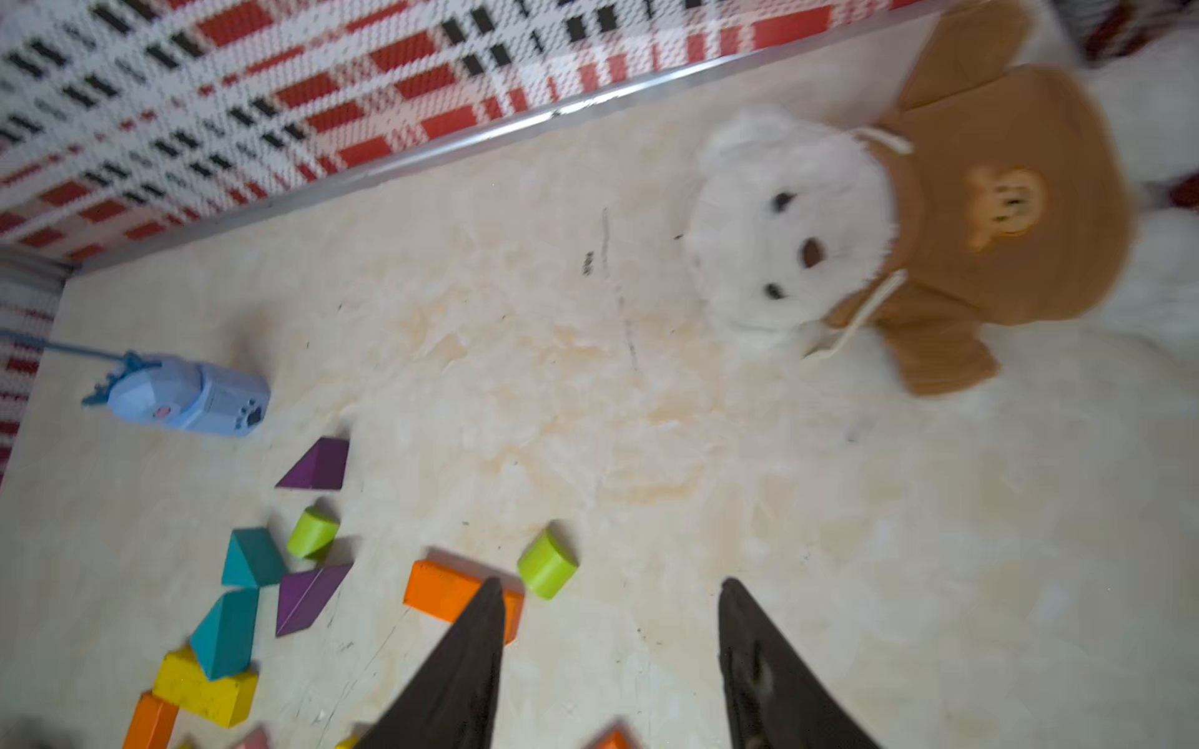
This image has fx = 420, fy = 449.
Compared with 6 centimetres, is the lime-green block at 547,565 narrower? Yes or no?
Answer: yes
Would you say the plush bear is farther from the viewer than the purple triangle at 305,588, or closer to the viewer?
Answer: closer
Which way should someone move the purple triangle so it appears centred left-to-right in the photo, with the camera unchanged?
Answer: right
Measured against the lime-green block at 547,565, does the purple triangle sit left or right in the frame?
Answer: left
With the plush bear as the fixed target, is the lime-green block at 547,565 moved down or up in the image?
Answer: up
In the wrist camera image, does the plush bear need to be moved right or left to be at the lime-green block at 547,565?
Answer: left
